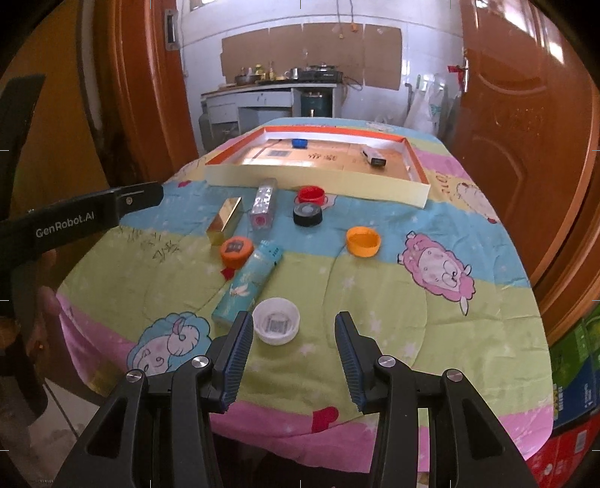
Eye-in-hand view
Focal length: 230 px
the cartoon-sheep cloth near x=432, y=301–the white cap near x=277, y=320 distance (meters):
0.119
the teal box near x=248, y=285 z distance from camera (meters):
0.165
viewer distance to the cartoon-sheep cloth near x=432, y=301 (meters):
0.156
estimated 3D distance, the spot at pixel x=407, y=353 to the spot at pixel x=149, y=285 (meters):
0.217
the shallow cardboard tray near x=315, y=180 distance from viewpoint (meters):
0.265
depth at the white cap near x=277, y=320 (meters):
0.153
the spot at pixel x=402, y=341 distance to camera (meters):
0.136
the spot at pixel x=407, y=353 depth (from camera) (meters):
0.129
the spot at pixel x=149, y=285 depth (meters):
0.181
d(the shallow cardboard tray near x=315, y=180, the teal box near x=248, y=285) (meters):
0.160
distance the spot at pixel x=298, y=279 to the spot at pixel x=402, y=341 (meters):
0.090
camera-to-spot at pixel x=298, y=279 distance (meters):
0.180
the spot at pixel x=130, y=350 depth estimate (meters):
0.135
